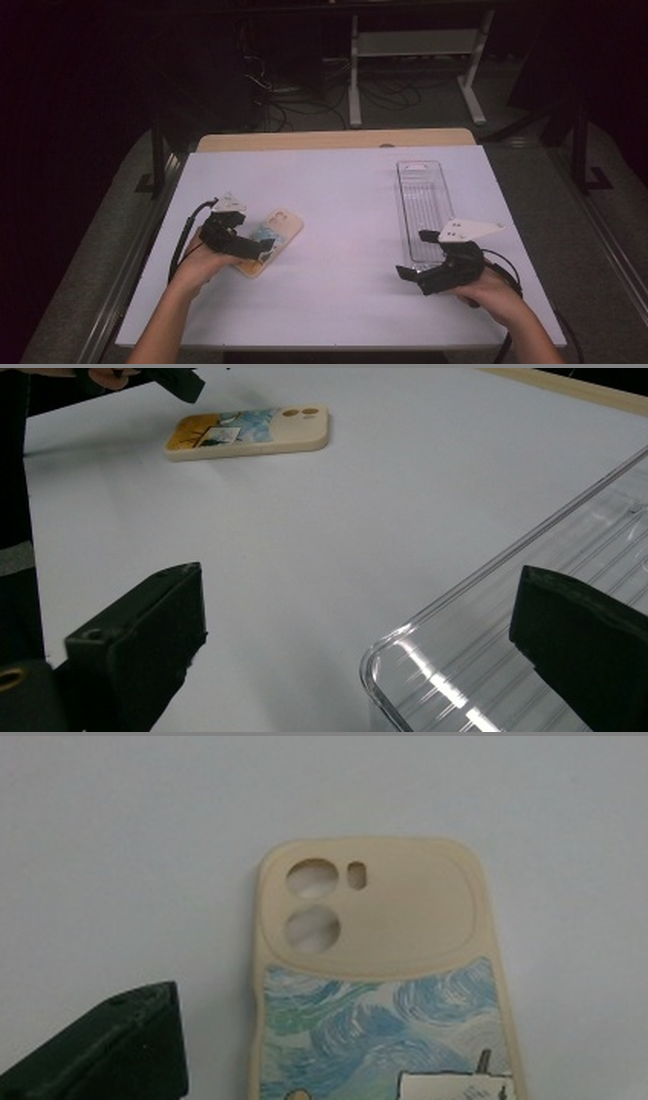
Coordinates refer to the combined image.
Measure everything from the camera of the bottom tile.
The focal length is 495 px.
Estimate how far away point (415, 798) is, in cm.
21.4
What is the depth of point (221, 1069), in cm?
15.7
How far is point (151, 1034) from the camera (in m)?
0.076
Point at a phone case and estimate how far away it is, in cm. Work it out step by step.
Position in the image: (387, 1060)
Edge pixels: (256, 1038), (516, 1038)
Span in pixels = 516 - 256 = 260 px
Physical span ≈ 8.2 cm
Depth = focal length × physical span / span in pixels = 495 × 8.2 / 260 = 15.6 cm
